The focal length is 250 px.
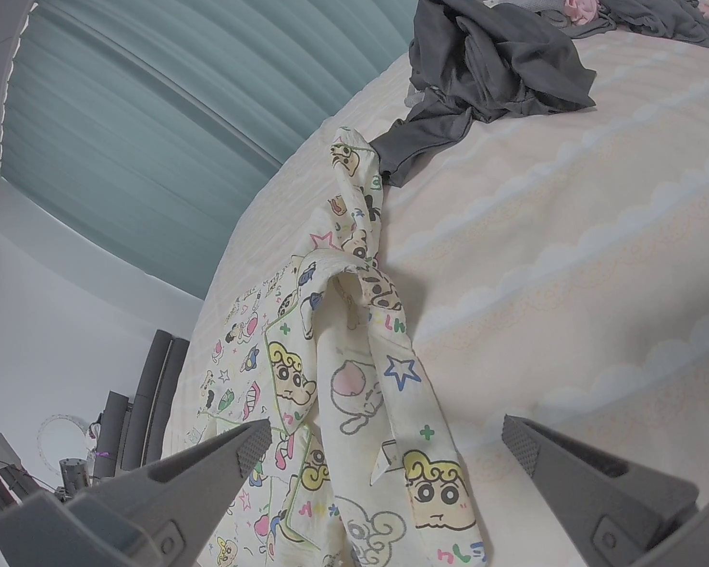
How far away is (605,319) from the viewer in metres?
0.085

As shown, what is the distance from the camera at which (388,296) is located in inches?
6.32

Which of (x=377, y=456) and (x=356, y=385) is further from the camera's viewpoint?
(x=356, y=385)

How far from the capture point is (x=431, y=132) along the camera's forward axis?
0.260 m

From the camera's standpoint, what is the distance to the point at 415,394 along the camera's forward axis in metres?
0.138

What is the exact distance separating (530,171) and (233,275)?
0.760 meters

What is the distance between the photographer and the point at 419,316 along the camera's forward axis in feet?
0.565

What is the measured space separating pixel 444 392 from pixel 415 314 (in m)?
0.061

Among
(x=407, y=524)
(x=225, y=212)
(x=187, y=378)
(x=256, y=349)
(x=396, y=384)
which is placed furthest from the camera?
(x=225, y=212)

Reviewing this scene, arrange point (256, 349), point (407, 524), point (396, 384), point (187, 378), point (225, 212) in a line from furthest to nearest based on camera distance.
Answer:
point (225, 212) > point (187, 378) > point (256, 349) > point (396, 384) > point (407, 524)

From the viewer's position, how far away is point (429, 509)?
3.62 inches

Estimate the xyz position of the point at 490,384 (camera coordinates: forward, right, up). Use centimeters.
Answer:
(11.5, 7.2, -5.4)

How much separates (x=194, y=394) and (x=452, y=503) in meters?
0.649

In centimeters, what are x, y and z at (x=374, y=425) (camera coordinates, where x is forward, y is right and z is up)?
(12.6, 1.0, -7.9)

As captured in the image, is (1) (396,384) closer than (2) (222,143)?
Yes

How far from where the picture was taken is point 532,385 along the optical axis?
0.323ft

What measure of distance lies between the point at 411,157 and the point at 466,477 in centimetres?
28.3

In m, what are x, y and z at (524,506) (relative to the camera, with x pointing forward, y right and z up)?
(0.070, 0.075, -0.101)

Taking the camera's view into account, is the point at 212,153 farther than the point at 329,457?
Yes

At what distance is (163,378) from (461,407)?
2442 mm

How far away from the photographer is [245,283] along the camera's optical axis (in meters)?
0.566

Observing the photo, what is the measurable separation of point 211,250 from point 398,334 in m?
2.158

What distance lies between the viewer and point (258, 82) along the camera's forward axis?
107.1cm
